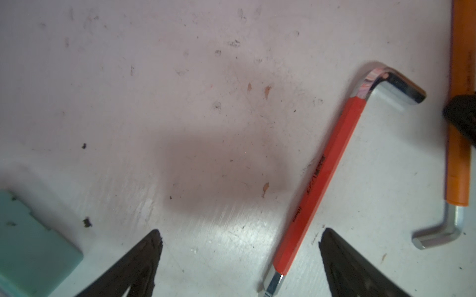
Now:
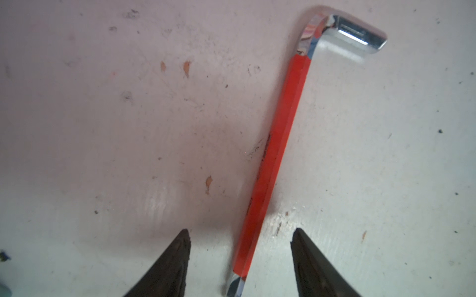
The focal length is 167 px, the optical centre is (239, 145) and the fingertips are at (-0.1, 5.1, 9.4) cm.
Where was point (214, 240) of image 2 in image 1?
[261, 239]
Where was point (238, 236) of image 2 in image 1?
[281, 239]
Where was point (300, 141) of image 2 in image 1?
[344, 166]
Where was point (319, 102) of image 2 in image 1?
[364, 136]
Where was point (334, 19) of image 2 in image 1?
[388, 75]
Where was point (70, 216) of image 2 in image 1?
[149, 197]
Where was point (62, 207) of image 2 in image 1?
[144, 188]
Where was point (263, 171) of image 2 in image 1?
[314, 185]
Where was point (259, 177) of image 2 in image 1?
[309, 190]
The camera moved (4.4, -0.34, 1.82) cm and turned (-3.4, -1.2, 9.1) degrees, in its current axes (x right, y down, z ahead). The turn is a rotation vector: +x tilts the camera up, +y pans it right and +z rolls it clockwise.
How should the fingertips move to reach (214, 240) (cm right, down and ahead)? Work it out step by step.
Match in image 1: (261, 239)
Lens distortion: small
Without the rotation = (261, 239) rotated by (3.4, 1.2, -9.1) degrees = (277, 222)
Shift in x = 277 - 214 = 63 px
Pixels from centre = 277 - 239 = 38 px
Depth = (focal length × move right - pixels from centre × move ahead) / shift = (167 × 4.4 - 38 × 1.82) / 63 = (734.8 - 69.16) / 63 = 665.64 / 63 = 10.6 cm
Right of the camera ≈ -1.6 cm
Down from the camera ≈ 5.6 cm
Offset = (right, down, depth) - fingertips = (-1.6, 5.6, 10.6) - (-0.1, 5.1, 9.4) = (-1.5, 0.5, 1.2) cm
Between the fingers? maybe
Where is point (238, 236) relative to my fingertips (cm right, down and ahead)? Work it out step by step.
Match in image 1: (281, 239)
Lens distortion: small
Without the rotation = (281, 239) rotated by (3.4, 1.2, -9.1) degrees = (297, 219)
Shift in x = 297 - 238 = 59 px
Pixels from centre = 297 - 239 = 58 px
Depth = (focal length × move right - pixels from centre × move ahead) / shift = (167 × 4.4 - 58 × 1.82) / 59 = (734.8 - 105.56) / 59 = 629.24 / 59 = 10.7 cm
Right of the camera ≈ -0.1 cm
Down from the camera ≈ 5.4 cm
Offset = (right, down, depth) - fingertips = (-0.1, 5.4, 10.7) - (-0.1, 5.1, 9.4) = (0.0, 0.3, 1.3) cm
Between the fingers? maybe
